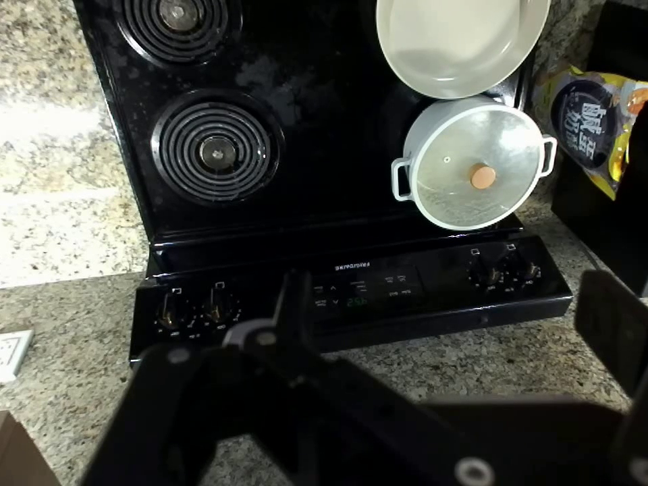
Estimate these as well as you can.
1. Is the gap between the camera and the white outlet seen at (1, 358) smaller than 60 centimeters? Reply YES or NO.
NO
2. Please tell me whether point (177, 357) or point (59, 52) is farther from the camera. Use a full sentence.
Of point (177, 357) and point (59, 52), the camera is farther from point (59, 52).
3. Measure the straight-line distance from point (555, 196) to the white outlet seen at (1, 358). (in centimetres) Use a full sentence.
As the crow flies, point (555, 196) to the white outlet seen at (1, 358) is 114.5 centimeters.
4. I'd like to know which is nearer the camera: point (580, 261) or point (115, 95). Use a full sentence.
Looking at point (580, 261) and point (115, 95), what sits nearer the lens is point (115, 95).
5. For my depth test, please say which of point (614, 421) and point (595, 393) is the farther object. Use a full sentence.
In this photo, of point (614, 421) and point (595, 393), the more distant one is point (595, 393).
